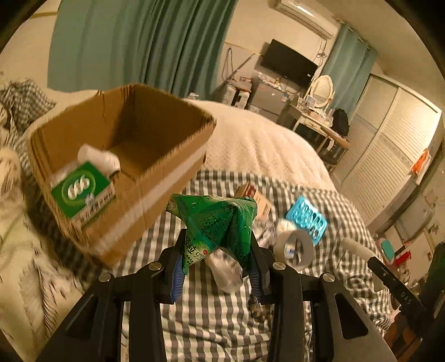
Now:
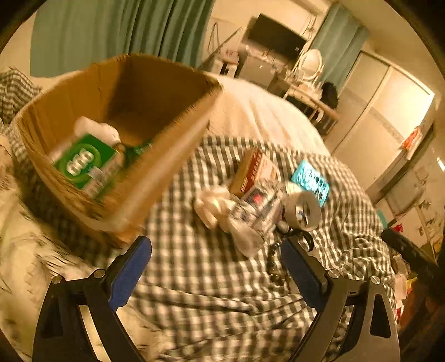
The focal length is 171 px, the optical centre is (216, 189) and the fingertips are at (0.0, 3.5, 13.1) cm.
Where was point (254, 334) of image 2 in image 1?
out of view
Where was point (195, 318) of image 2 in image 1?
[169, 342]
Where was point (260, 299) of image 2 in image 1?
[236, 333]
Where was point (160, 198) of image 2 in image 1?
[151, 228]
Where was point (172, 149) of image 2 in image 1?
[163, 182]
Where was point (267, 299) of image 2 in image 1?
[243, 334]
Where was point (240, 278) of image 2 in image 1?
[218, 312]
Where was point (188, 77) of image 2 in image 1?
[185, 111]
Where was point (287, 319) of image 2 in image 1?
[261, 356]
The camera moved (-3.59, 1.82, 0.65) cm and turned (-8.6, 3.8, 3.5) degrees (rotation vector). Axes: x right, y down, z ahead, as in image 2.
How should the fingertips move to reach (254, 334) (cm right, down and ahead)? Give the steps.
Same point in image 1: out of view, so can't triangulate
Depth ≈ 16.4 cm
Right of the camera ≈ 5.1 cm
Down from the camera ≈ 19.4 cm
Offset = (right, down, depth) − fingertips = (5.1, 19.4, 16.4) − (0.0, 3.5, 13.1) = (5.1, 15.9, 3.3) cm
Would closing now pinch that exact spot? no
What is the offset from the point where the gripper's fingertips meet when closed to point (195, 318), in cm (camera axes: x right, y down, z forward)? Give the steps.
Same point in image 1: (169, 342)
Lens distortion: too large to triangulate
Depth ≈ 16.7 cm
Right of the camera ≈ -2.7 cm
Down from the camera ≈ 16.0 cm
Offset = (right, down, depth) − fingertips = (-2.7, 16.0, 16.7) − (0.0, 3.5, 13.1) = (-2.7, 12.5, 3.6) cm
Would closing now pinch that exact spot? no
